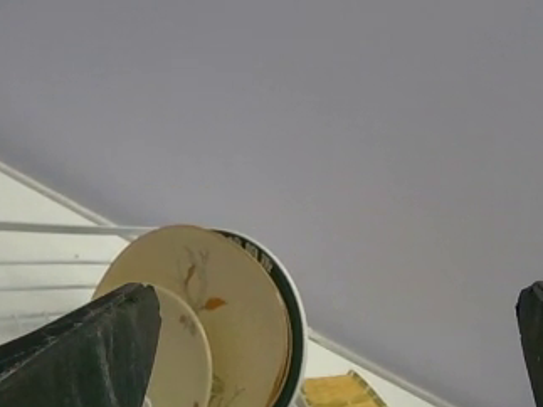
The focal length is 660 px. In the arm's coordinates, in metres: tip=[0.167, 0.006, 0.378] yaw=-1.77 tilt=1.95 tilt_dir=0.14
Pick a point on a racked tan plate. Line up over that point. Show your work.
Racked tan plate: at (197, 264)
Spot straight below the gripper: below the image
Gap right in the image ≈ -0.001 m
Gap up in the image ≈ 0.358 m
Image right, in the arm's axes = (cos(yaw), sin(yaw)) = (cos(-1.77), sin(-1.77)) = (-0.198, -0.980)
Image up, in the arm's axes = (-sin(yaw), cos(yaw)) = (0.980, -0.198)
Move = gap right × image right + gap up × image up = -0.001 × (-0.198, -0.980) + 0.358 × (0.980, -0.198) = (0.351, -0.070) m
Goal = tip + move = (0.167, 0.006) + (0.351, -0.070) = (0.518, -0.064) m
Length of the move = √(0.351² + (-0.070)²) = 0.358 m
Lined up before the move (within 0.02 m)? 0.358 ≥ 0.02, so no
